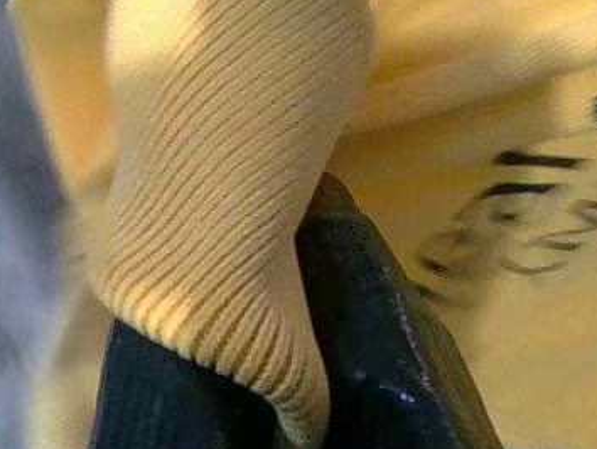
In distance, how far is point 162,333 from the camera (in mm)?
57

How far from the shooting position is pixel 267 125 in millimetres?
60

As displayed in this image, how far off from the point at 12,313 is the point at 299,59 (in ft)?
2.80

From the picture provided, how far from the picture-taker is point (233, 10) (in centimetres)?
6.0

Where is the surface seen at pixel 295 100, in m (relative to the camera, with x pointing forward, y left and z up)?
(0.062, 0.000, 0.011)

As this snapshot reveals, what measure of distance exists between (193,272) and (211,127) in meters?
0.01

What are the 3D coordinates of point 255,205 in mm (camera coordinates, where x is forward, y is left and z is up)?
(60, 4, 2)

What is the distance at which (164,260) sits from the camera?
0.06 meters

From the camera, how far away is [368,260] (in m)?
0.07

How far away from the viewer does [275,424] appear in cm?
6.1

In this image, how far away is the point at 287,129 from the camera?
0.201ft

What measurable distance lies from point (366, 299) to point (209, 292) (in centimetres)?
1.5

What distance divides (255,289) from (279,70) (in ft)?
0.06

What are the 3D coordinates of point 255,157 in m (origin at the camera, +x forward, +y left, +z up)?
(0.060, 0.004, 0.006)

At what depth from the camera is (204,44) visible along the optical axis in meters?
0.06

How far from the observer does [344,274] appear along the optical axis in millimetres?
65
